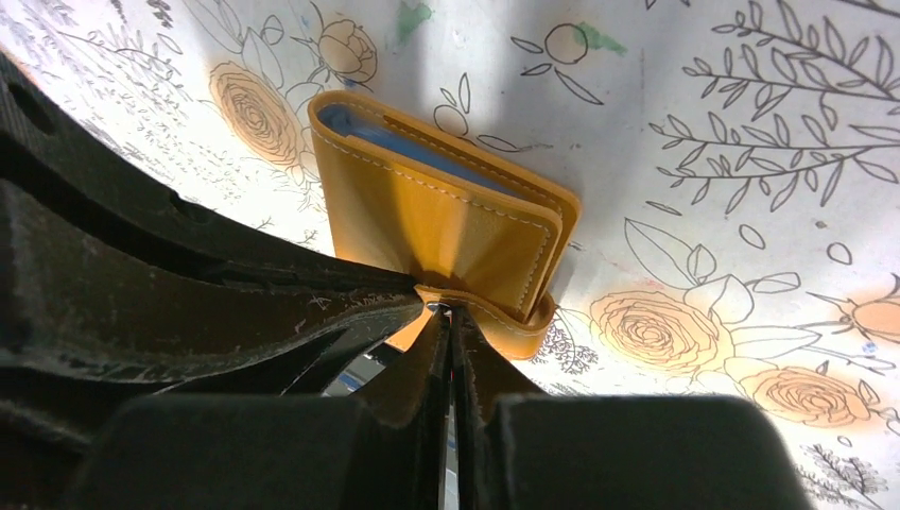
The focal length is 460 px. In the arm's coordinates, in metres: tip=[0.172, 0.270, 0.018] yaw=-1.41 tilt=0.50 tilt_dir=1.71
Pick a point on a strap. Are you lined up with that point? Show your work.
Strap: pixel (509, 324)
Where the gripper would land: (477, 277)
Error right in the image ~ 0.019 m
Error up in the image ~ 0.007 m (as if seen from straight overhead; perspective puts the point's pixel below the landing spot)
Image right, in the arm's axes = (cos(yaw), sin(yaw)) = (cos(-1.41), sin(-1.41)) = (0.160, -0.987)
Image up, in the arm's axes = (-sin(yaw), cos(yaw)) = (0.987, 0.160)
Move = error right * image right + error up * image up = 0.019 * (0.160, -0.987) + 0.007 * (0.987, 0.160) = (0.010, -0.018) m
New position = tip + move = (0.172, 0.270) + (0.010, -0.018) = (0.182, 0.252) m
Distance to move = sqrt(0.010**2 + (-0.018)**2) = 0.021 m
Lined up (within 0.02 m)? 0.021 >= 0.02, so no
